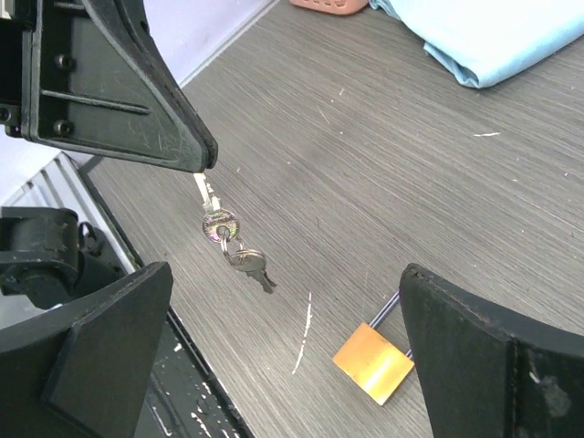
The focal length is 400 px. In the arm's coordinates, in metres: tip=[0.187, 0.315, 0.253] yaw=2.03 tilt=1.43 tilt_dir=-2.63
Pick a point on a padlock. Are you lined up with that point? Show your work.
Padlock: pixel (373, 362)
Going straight down, the gripper lands at: (377, 375)
Offset right in the image ~ -0.001 m
Offset up in the image ~ 0.011 m
Image right, in the arm's axes = (cos(yaw), sin(yaw)) = (cos(2.03), sin(2.03)) = (-0.443, 0.896)
Image up, in the arm's axes = (-sin(yaw), cos(yaw)) = (-0.896, -0.443)
Move = offset right * image right + offset up * image up = -0.001 * (-0.443, 0.896) + 0.011 * (-0.896, -0.443) = (-0.009, -0.006) m
New position = tip + move = (0.187, 0.315) + (-0.009, -0.006) = (0.178, 0.309) m
Distance to move = sqrt((-0.009)**2 + (-0.006)**2) = 0.011 m
Lined up (within 0.02 m)? 0.011 < 0.02, so yes
